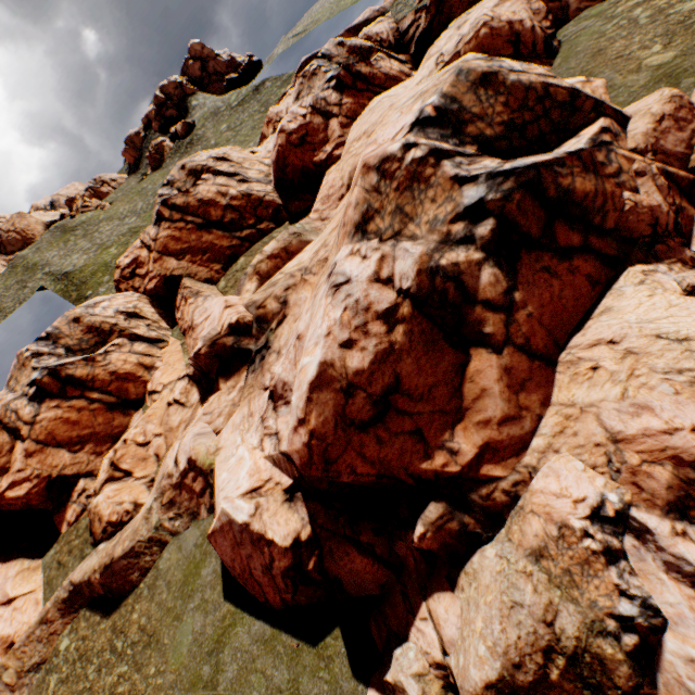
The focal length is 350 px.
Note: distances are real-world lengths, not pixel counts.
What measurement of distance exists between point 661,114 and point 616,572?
12641 mm

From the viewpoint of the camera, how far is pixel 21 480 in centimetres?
2019

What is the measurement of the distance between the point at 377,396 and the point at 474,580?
4752 millimetres

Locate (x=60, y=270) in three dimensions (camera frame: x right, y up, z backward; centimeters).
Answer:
(-4130, 1101, -4997)

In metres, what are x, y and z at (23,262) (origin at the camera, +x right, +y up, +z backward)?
(-55.71, 14.65, -59.72)

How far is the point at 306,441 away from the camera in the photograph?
28.3 feet

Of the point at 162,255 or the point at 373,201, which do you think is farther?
the point at 162,255

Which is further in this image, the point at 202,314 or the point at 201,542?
the point at 202,314

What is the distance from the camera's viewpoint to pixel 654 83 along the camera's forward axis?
14609 millimetres

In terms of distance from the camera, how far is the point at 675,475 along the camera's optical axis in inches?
233

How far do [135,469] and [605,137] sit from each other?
80.1 ft

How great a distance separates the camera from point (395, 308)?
9.36m

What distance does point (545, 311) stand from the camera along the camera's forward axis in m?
8.60

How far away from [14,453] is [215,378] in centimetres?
1406

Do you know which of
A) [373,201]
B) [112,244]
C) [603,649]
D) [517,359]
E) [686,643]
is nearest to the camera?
[686,643]

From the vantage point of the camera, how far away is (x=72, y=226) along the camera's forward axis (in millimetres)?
61656

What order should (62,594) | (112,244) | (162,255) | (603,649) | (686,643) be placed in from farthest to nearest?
(112,244) > (162,255) > (62,594) > (603,649) > (686,643)

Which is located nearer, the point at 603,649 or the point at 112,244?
the point at 603,649

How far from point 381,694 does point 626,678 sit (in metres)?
5.50

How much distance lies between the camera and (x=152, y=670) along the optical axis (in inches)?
489

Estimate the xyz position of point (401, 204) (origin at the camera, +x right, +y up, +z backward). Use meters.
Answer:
(1.58, 4.19, -10.20)

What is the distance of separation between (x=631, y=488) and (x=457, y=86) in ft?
38.3

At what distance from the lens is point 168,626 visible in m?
13.0
